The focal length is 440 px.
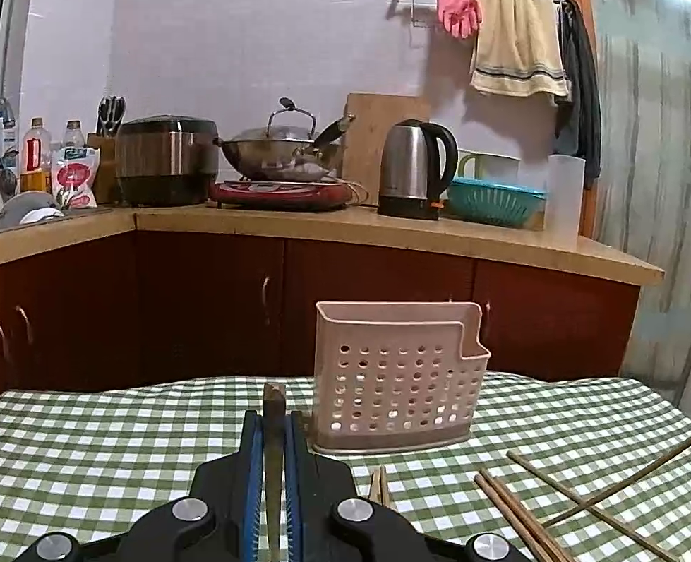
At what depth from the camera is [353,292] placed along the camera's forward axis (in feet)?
2.75

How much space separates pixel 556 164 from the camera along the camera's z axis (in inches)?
41.15

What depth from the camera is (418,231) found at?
0.79 meters

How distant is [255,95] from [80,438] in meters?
1.25

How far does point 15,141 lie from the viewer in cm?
92.3

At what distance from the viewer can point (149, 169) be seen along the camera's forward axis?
96.8 cm

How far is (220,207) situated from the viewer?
3.261 feet

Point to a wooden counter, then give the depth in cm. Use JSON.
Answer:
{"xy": [345, 223], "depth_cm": 80.5}

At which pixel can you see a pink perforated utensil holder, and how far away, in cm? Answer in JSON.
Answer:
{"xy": [398, 385], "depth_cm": 41.7}

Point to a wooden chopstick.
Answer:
[272,498]

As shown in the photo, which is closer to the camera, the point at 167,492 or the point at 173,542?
the point at 173,542

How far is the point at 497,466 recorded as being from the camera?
0.42 meters

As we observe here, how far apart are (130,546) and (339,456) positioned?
38.8 centimetres

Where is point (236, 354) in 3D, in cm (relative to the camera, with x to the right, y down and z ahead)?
(-23.6, 15.9, 91.3)

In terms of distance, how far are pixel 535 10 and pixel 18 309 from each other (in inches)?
59.33

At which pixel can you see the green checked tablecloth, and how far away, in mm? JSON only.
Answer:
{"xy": [63, 484], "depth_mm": 305}

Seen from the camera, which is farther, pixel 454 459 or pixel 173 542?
pixel 454 459

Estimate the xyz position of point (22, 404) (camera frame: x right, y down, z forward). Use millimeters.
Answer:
(-397, 150, 417)

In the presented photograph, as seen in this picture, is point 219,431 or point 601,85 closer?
point 219,431

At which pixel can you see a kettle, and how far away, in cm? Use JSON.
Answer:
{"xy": [416, 166], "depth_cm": 97.2}

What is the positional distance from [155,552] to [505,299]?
811mm

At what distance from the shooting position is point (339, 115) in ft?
4.33
